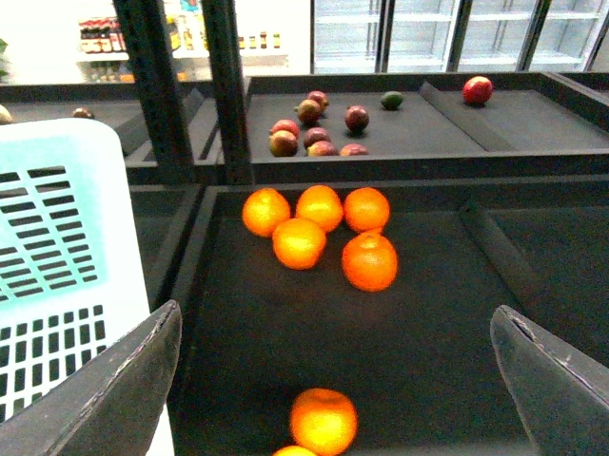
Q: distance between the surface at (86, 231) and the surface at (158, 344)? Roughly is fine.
31cm.

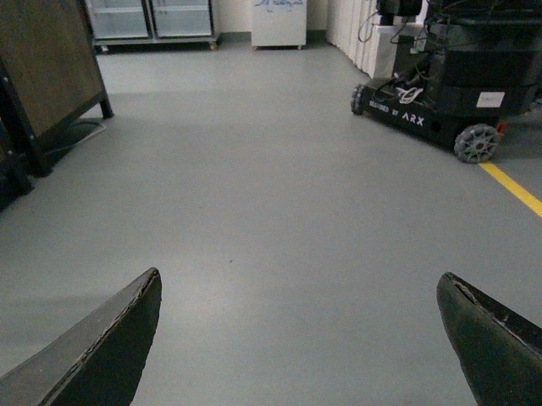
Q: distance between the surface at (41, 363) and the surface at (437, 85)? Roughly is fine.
141cm.

